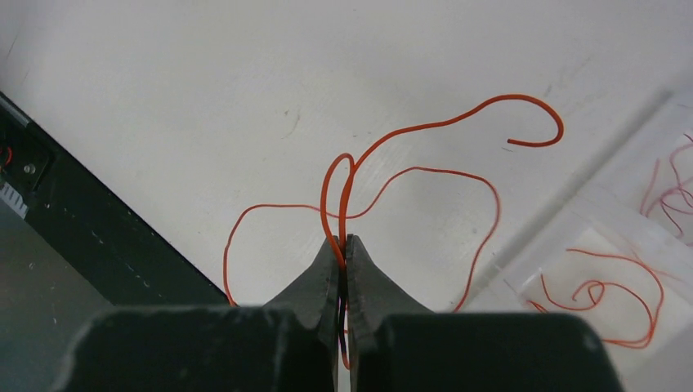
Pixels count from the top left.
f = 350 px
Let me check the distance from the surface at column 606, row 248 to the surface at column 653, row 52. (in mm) 189 mm
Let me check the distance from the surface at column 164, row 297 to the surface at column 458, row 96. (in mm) 453 mm
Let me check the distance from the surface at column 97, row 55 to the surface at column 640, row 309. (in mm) 696 mm
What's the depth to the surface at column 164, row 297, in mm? 478 mm
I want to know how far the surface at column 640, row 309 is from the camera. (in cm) 34.3 cm
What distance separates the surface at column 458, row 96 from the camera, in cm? 36.9 cm
